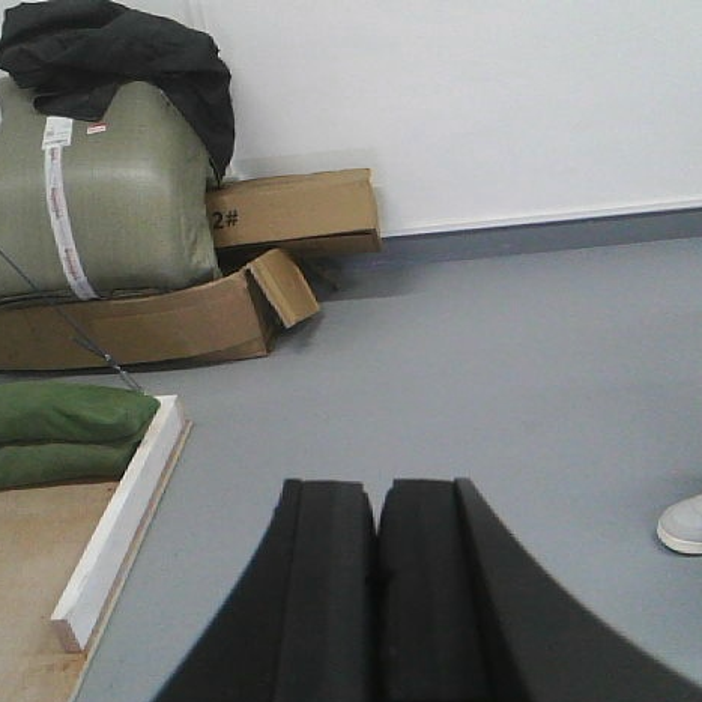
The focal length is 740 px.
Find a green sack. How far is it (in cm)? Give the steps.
Location: (24, 412)
Edges: (38, 383), (40, 441)
Apparent size = √((40 - 38)² + (441 - 383)²) = 58 px
Real size ≈ 12.9 cm
Distance = focal length · real size / apparent size = 740 · 12.9 / 58 = 164.6 cm
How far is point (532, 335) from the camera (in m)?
2.00
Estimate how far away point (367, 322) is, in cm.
218.3
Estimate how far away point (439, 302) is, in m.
2.24
